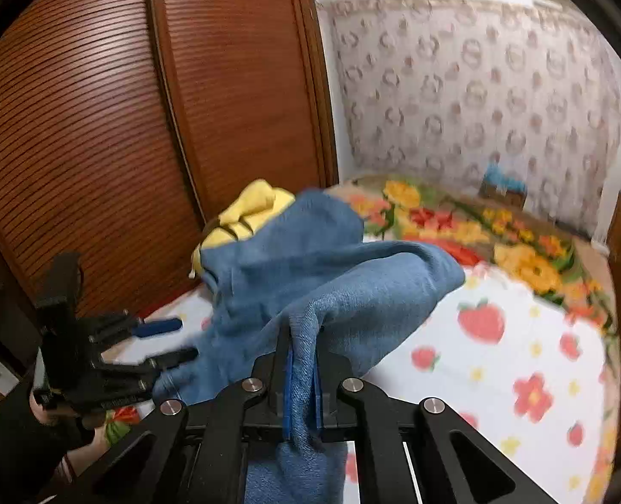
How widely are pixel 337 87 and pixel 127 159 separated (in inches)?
76.80

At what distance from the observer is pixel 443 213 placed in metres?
1.149

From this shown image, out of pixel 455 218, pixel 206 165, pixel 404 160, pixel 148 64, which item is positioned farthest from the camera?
pixel 404 160

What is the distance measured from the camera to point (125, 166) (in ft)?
2.156

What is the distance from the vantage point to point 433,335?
33.0cm

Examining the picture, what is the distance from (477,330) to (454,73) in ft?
6.473

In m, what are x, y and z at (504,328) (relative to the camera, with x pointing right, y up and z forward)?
(0.293, -0.108, 0.312)

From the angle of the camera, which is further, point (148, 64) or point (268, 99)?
point (268, 99)

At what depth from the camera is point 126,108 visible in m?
0.596

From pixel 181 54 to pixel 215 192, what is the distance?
549 millimetres

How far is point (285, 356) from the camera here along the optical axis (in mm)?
95

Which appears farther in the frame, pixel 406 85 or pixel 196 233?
pixel 406 85

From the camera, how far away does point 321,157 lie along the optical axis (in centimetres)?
137.5

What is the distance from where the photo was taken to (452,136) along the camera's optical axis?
1708 mm

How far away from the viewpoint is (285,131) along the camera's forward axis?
3.732 ft

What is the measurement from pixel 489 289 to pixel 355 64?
2178 mm

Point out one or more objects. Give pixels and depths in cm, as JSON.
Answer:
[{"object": "brown slatted wardrobe doors", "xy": [102, 146], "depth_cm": 57.7}, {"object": "bedsheet", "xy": [512, 360], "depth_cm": 26.8}]

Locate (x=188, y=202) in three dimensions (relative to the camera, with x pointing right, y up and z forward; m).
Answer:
(-0.438, 0.185, 0.884)
